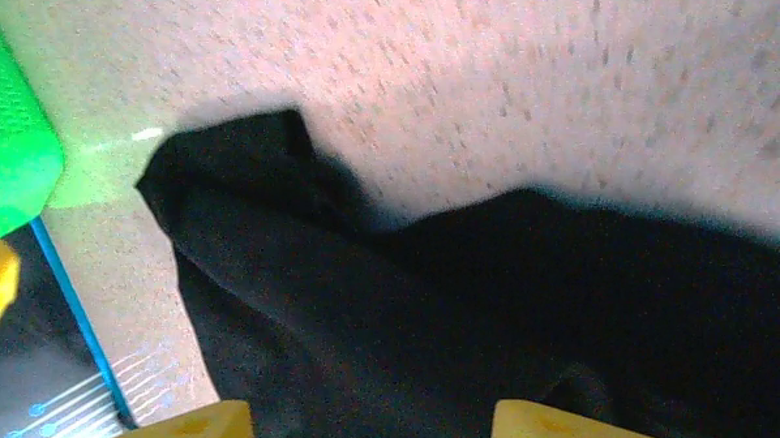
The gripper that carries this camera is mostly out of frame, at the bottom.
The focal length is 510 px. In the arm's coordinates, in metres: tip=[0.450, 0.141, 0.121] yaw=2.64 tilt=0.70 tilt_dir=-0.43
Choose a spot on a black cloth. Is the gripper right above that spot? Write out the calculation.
Black cloth: pixel (566, 282)
Going straight down, the gripper lands at: (586, 215)
Offset right in the image: about -0.001 m
Offset up in the image: about -0.025 m
Image right, in the arm's axes = (cos(yaw), sin(yaw)) = (cos(2.64), sin(2.64)) = (-0.877, 0.481)
Image up, in the arm's axes = (-sin(yaw), cos(yaw)) = (-0.481, -0.877)
Move = offset right * image right + offset up * image up = -0.001 * (-0.877, 0.481) + (-0.025) * (-0.481, -0.877) = (0.013, 0.021) m
Goal = tip + move = (0.450, 0.141) + (0.013, 0.021) = (0.463, 0.162) m
Distance to move = sqrt(0.013^2 + 0.021^2) = 0.025 m
Lined up (within 0.02 m)? 0.025 >= 0.02, so no
